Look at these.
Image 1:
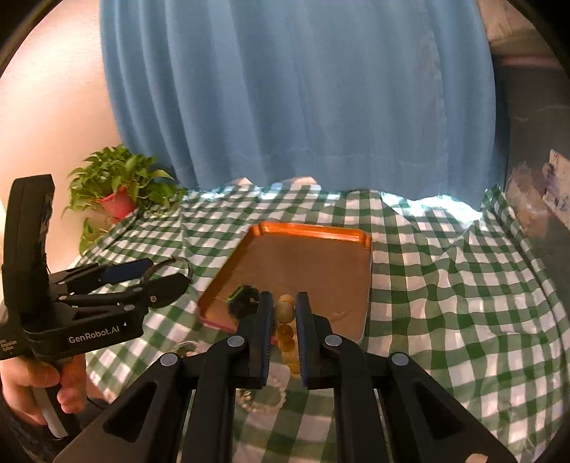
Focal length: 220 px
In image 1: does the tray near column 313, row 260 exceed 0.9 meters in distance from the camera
nope
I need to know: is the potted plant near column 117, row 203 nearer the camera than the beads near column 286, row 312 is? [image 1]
nope
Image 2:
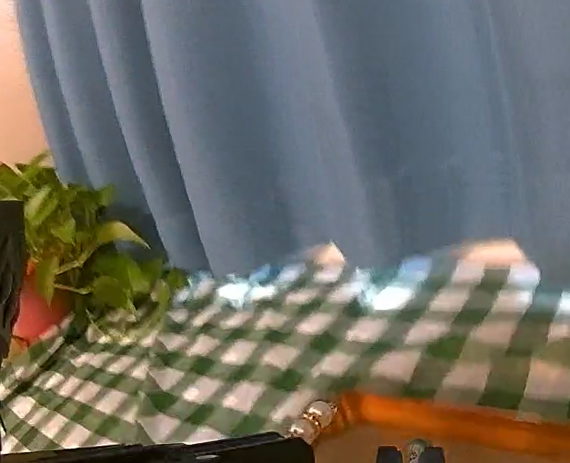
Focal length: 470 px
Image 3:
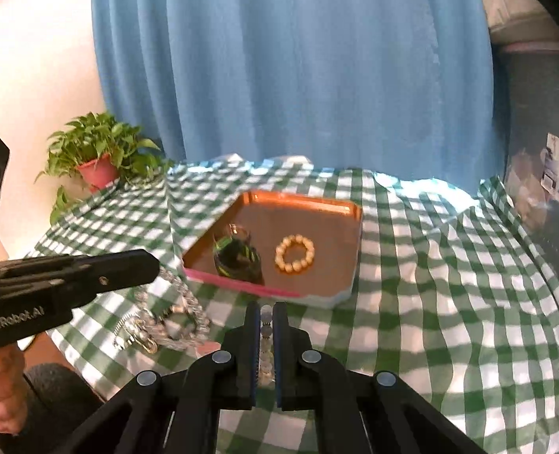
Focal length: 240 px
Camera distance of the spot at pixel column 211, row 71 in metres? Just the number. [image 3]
0.587
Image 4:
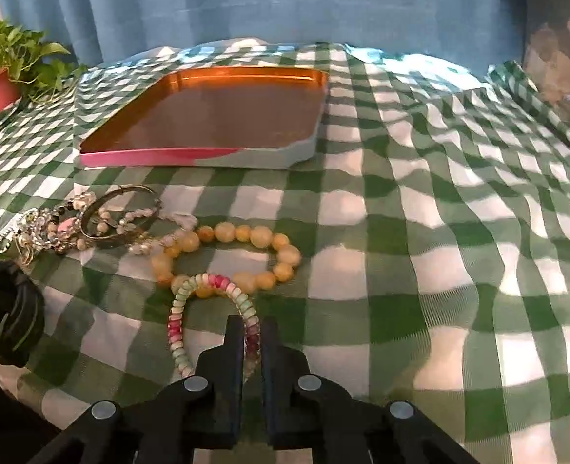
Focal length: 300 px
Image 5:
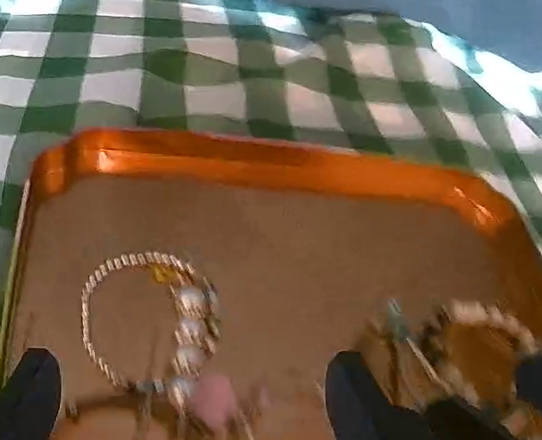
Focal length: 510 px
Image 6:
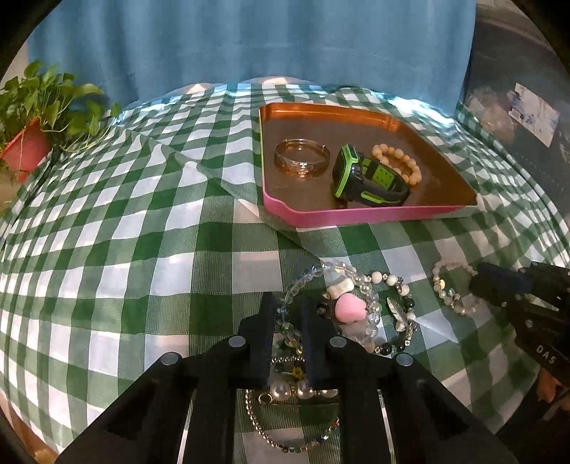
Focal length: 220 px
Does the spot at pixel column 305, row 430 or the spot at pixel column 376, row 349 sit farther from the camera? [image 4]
spot at pixel column 376, row 349
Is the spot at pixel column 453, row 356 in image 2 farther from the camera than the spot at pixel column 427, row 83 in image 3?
nope
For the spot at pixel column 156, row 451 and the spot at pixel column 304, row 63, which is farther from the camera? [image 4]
spot at pixel column 304, row 63
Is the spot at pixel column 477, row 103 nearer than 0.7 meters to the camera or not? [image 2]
yep
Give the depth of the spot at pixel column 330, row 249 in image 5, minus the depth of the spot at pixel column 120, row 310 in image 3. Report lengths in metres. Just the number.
-0.041
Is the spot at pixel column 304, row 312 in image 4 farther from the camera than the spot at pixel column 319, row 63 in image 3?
nope
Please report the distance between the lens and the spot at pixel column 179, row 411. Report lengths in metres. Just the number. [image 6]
0.048
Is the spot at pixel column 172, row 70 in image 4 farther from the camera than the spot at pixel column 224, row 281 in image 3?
yep
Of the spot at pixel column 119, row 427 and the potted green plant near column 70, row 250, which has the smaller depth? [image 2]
spot at pixel column 119, row 427
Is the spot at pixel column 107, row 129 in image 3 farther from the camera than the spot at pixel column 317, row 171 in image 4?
yep
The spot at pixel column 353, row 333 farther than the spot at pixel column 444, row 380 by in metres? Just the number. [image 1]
0.095
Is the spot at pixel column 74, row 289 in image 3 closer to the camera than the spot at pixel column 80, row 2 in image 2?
yep
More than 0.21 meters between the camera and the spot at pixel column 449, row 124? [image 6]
yep
